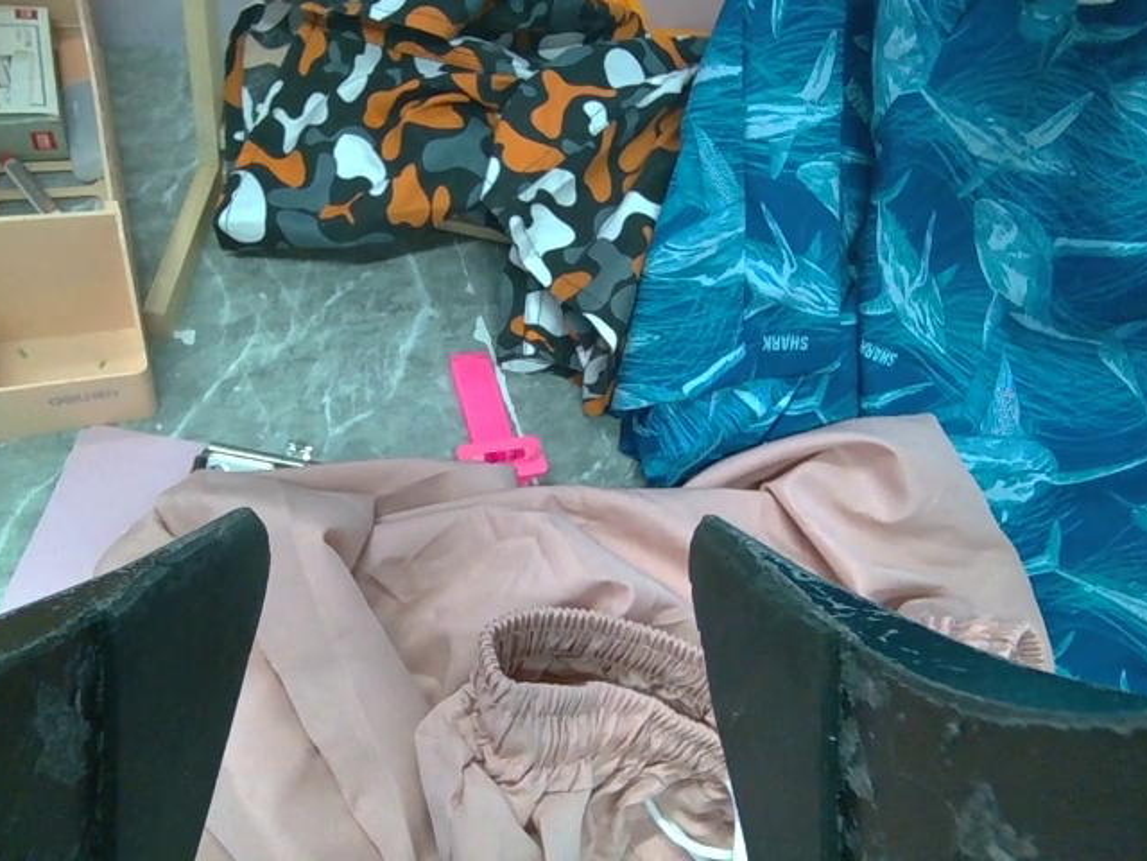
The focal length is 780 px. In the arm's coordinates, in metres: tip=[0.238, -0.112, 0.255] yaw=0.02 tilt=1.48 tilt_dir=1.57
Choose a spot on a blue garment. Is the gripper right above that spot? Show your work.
Blue garment: at (961, 237)
Spot straight below the gripper: (379, 725)
Error right in the image ≈ 0.283 m
Error up in the image ≈ 0.258 m
Image right, in the arm's axes = (cos(yaw), sin(yaw)) = (cos(0.02), sin(0.02)) = (1.000, 0.020)
Image up, in the arm's axes = (-sin(yaw), cos(yaw)) = (-0.020, 1.000)
Move = error right × image right + error up × image up = 0.283 × (1.000, 0.020) + 0.258 × (-0.020, 1.000) = (0.278, 0.264) m
Target = tip + move = (0.238, -0.112) + (0.278, 0.264) = (0.516, 0.152) m
Distance to move = √(0.278² + 0.264²) = 0.383 m
Lined up (within 0.02 m)? 0.383 ≥ 0.02, so no
